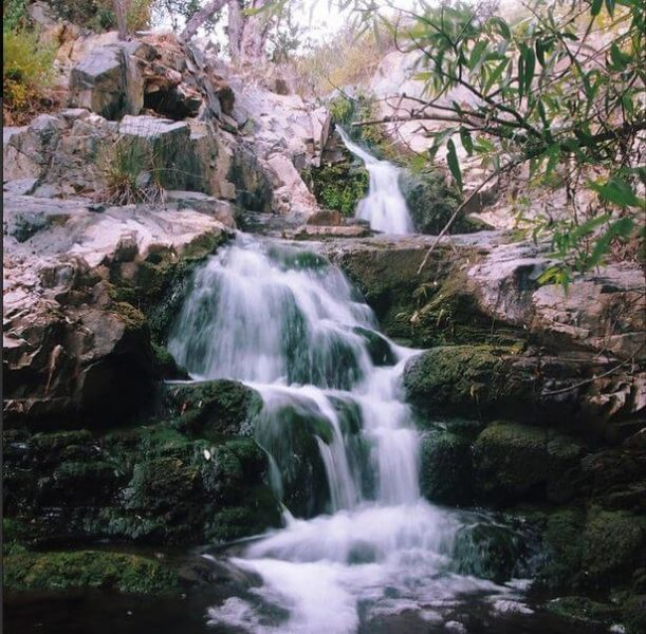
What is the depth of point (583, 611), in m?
2.982
